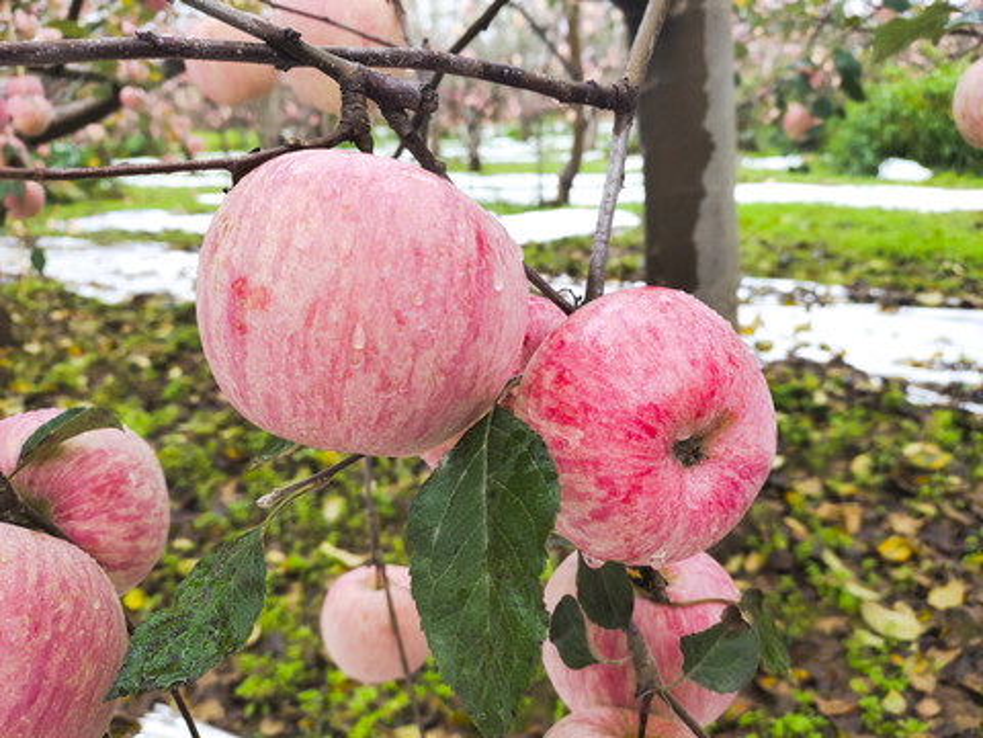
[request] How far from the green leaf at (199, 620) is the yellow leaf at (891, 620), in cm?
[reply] Approx. 82.7 cm
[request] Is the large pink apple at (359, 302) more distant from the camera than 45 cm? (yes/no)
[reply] No
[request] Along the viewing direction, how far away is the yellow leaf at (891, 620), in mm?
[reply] Approx. 975 mm
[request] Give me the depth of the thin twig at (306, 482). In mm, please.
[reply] Approx. 330 mm
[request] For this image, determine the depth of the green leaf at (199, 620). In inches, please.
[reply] Approx. 11.5 in
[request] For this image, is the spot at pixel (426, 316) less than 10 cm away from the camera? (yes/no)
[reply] No
